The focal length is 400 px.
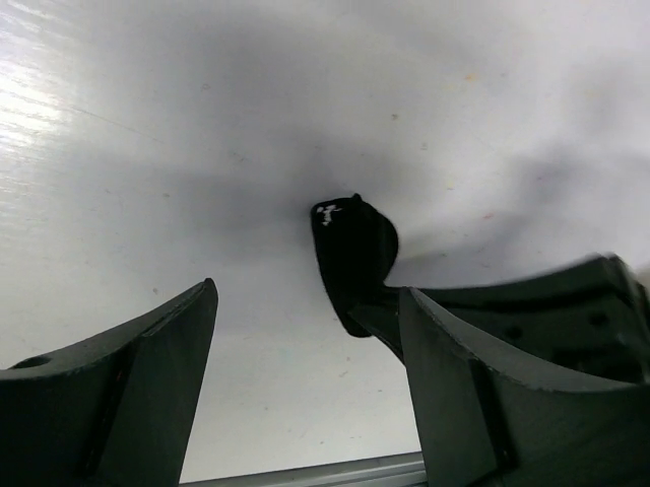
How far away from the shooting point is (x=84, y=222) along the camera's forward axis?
0.537ft

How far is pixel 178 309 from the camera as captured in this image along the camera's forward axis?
112 millimetres

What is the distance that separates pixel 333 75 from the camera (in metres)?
0.170

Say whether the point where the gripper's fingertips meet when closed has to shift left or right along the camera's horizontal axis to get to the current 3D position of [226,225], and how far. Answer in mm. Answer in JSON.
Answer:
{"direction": "left", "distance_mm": 40}

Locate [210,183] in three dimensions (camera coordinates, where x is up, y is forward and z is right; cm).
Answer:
(2.8, 17.5, -5.0)

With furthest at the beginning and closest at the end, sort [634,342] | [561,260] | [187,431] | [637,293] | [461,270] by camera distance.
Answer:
[561,260] → [461,270] → [637,293] → [634,342] → [187,431]

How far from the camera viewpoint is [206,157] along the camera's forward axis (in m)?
0.169

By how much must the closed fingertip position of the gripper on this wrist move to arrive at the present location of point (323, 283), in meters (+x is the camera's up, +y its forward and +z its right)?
(-0.004, 0.082, 0.006)

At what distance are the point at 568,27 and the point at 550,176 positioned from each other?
0.089m

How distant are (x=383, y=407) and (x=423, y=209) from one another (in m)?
0.185

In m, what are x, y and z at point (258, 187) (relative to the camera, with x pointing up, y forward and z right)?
(0.027, 0.185, -0.030)

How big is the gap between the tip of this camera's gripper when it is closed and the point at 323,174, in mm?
69

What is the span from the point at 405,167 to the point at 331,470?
281 millimetres

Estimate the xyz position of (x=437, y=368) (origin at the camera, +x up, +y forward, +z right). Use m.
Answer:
(-0.031, 0.101, 0.029)

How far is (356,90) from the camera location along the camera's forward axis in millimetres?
178

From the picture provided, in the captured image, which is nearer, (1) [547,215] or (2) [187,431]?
(2) [187,431]

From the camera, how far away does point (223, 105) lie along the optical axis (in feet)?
0.525

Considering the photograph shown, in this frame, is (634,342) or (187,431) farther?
(634,342)

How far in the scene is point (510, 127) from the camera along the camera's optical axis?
222 mm

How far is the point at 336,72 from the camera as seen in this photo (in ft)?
0.558

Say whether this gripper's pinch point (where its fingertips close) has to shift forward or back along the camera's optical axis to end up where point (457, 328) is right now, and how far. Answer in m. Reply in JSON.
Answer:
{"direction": "back", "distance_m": 0.049}

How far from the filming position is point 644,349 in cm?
14.9

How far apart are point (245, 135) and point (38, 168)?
0.079 metres

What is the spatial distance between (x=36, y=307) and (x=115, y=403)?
0.428ft

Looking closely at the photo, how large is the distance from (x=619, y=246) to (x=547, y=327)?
0.752 feet

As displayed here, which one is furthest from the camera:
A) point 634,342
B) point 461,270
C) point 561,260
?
point 561,260
